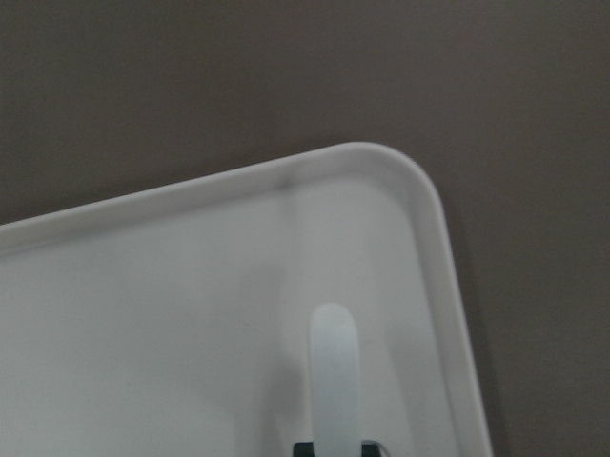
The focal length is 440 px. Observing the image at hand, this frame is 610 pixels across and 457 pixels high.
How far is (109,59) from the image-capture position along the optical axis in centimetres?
18.9

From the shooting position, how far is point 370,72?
192 millimetres

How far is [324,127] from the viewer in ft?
0.628

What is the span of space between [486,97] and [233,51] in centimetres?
11.2

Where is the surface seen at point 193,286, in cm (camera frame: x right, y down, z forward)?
(-4.8, 2.3, 18.9)

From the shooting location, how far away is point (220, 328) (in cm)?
18.9

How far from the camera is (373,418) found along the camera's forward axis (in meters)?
0.191

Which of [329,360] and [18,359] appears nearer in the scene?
[329,360]

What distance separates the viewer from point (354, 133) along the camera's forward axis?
0.192 m

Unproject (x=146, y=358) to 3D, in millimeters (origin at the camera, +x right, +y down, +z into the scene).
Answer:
(-68, 54, 189)

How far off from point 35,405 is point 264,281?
11.0cm

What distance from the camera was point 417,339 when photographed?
191 millimetres

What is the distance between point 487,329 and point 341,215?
0.081 m

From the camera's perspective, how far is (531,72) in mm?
193

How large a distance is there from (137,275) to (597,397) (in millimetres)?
207

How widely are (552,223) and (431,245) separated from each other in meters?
0.055

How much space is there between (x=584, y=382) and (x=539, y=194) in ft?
0.279

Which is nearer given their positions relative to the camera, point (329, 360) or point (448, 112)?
point (329, 360)

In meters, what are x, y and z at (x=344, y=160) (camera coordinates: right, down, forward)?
(0.017, -0.030, 0.189)

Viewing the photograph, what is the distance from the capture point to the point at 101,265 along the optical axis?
7.41 inches
